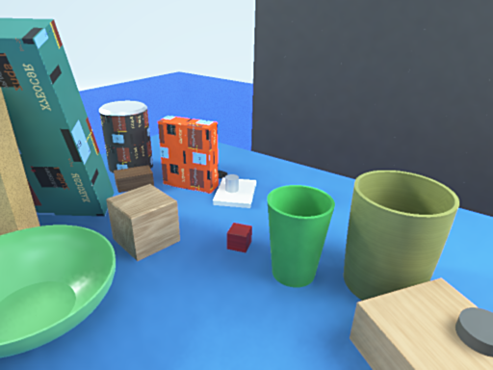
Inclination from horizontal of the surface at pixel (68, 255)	38 deg
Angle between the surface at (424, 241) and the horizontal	89 deg
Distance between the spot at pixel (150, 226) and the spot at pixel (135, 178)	6.7 inches
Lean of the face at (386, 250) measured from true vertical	2 deg
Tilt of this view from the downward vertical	63 deg
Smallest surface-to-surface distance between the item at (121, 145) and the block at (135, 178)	0.5 inches
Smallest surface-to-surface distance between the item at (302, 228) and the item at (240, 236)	1.4 inches
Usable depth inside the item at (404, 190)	4.1 inches
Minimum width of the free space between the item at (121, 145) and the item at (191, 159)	1.8 inches
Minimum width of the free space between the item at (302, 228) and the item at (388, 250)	0.6 inches
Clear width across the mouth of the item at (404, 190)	3.3 inches
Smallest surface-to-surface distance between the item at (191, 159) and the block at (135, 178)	0.6 inches
